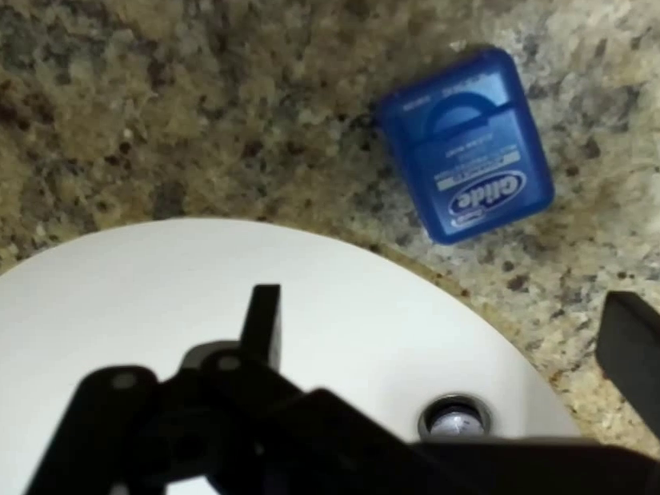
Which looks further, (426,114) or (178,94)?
(178,94)

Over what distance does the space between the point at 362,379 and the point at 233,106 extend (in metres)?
0.232

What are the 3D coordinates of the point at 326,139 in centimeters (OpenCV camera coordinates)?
(-0.1, -3.4, 18.6)

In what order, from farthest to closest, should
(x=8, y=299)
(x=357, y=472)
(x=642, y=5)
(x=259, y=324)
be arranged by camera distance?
(x=8, y=299)
(x=642, y=5)
(x=259, y=324)
(x=357, y=472)

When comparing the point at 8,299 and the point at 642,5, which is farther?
the point at 8,299

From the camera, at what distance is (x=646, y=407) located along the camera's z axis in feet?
0.452

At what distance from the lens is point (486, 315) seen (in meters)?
0.207

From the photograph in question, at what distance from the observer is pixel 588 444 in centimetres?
9.8

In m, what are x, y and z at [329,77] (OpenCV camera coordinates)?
(0.000, -0.052, 0.179)

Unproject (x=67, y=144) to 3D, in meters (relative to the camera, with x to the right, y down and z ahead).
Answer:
(-0.086, -0.034, 0.194)

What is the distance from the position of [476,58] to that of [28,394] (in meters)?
0.232

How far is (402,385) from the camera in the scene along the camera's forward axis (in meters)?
0.391

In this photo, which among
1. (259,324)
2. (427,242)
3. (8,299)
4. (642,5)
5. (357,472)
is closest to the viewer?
(357,472)

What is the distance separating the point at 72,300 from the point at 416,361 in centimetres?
22.2

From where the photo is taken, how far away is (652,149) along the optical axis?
0.589ft

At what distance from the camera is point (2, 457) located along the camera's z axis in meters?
0.281

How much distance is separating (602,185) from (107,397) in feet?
0.514

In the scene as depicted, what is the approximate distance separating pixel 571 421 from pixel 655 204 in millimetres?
92

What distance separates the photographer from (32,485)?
0.083 m

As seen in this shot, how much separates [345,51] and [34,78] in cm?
9.9

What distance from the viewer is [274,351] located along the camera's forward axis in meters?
0.128

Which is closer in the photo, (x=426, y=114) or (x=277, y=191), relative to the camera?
(x=426, y=114)

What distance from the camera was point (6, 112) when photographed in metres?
0.192
